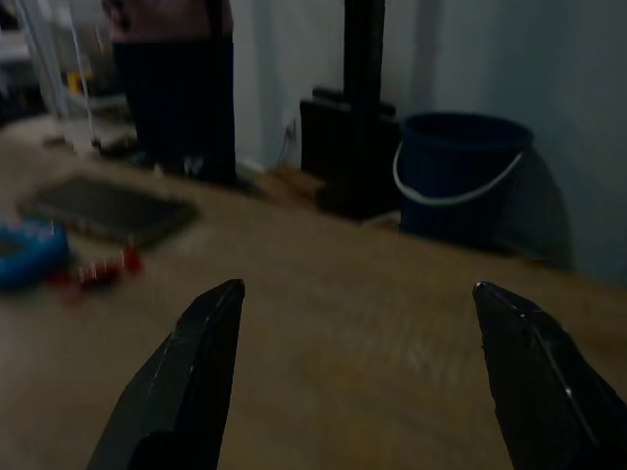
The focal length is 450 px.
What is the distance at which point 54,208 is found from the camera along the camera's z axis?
0.398 m

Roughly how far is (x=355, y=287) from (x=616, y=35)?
0.860 metres

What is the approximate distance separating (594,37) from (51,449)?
1045mm

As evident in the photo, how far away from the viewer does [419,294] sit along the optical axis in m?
0.297

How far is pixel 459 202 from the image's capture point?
94.6 cm

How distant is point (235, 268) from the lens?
33.0 cm

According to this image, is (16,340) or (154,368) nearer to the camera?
(154,368)

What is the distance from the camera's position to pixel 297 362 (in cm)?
25.1

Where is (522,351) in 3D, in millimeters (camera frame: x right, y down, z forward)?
(39, 22, 83)

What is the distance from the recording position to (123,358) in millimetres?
259

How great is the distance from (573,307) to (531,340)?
0.237m

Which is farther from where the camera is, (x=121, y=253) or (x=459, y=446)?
(x=121, y=253)

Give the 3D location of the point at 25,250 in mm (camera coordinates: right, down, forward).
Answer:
(-204, 11, 325)

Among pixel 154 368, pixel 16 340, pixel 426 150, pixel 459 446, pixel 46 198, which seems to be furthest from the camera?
pixel 426 150

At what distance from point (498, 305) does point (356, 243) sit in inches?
10.16

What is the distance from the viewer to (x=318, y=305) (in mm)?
292

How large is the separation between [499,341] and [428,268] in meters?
0.232

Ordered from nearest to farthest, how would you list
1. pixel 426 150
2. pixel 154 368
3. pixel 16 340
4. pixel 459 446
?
pixel 154 368 < pixel 459 446 < pixel 16 340 < pixel 426 150

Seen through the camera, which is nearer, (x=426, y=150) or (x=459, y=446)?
(x=459, y=446)

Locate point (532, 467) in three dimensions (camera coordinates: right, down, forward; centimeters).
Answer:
(3.8, 4.1, 7.7)

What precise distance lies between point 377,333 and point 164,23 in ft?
2.824

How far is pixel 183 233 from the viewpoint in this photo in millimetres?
376

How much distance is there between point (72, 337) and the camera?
27.5cm
